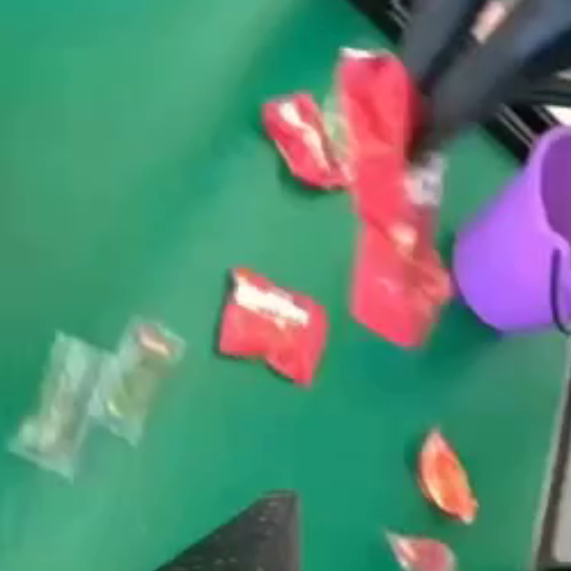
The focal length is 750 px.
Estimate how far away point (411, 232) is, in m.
0.187
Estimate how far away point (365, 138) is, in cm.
17.8
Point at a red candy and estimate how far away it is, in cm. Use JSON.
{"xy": [271, 329], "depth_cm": 53.0}
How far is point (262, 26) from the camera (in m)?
0.606
